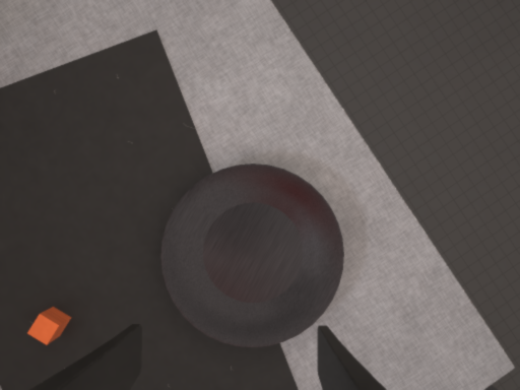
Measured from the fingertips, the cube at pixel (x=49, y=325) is 14.2in away.
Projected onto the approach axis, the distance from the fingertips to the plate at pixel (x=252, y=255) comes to 11.4in.
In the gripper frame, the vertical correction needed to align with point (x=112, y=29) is 10.6in up.
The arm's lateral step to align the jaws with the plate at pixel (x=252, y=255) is 0.1in right.
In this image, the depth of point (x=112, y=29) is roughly 16.4in.
